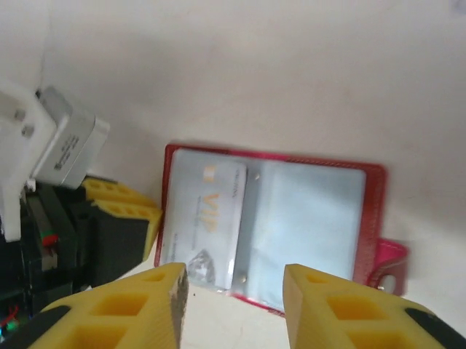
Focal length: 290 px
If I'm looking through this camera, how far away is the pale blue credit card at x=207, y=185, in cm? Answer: Roughly 20.8 centimetres.
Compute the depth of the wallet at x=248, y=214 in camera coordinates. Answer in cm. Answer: Estimated at 20.0 centimetres.
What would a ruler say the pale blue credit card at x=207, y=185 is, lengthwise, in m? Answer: About 0.091 metres, I think.
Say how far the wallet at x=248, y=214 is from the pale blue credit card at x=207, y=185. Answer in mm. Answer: About 36 millimetres.
